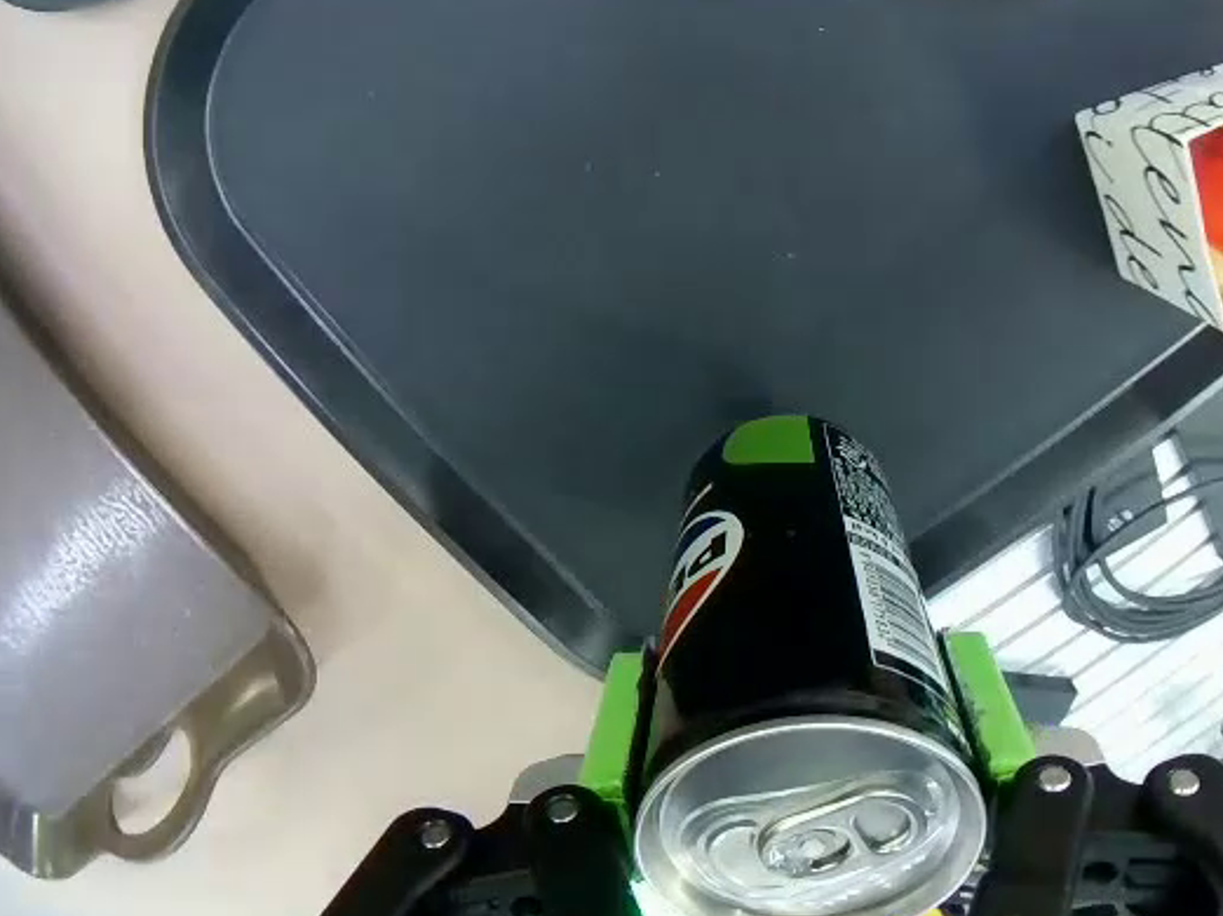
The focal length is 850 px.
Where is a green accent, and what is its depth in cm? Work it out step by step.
Location: (773, 438)
Opposite edges: (726, 440), (811, 440)
Size in the image = 811 - 726 = 85 px
Actual size ≈ 1.9 cm
Distance = focal length · actual size / size in the image = 850 · 1.9 / 85 = 19.0 cm
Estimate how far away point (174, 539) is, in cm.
23.1
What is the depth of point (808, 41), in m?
0.195
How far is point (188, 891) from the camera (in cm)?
31.3
